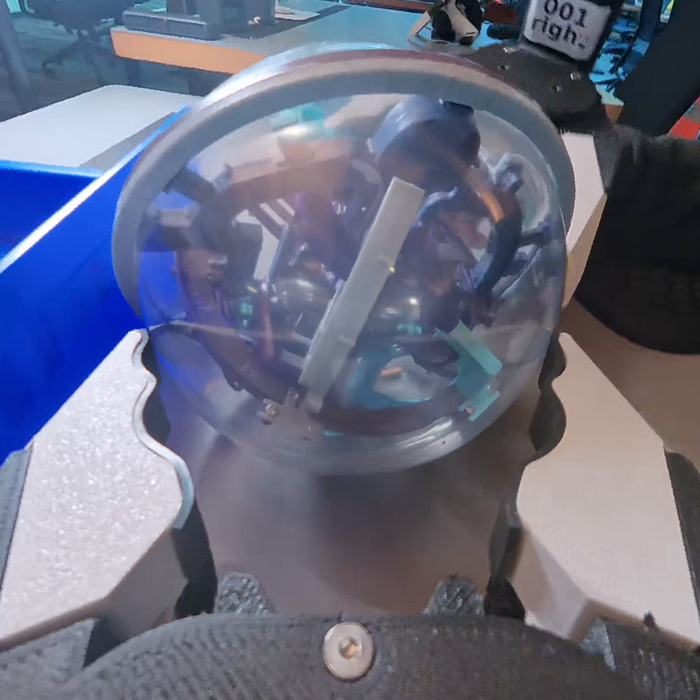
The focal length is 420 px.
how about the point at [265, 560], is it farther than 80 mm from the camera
yep
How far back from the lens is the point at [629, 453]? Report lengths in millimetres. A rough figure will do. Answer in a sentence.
The point at [629, 453] appears at a camera distance of 81 mm.
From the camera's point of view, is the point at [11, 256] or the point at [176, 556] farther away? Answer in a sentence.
Of the point at [176, 556] and the point at [11, 256], the more distant from the viewpoint is the point at [11, 256].
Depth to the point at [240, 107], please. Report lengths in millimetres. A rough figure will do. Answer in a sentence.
Along the camera's viewing axis, the point at [240, 107] is 96 mm out.
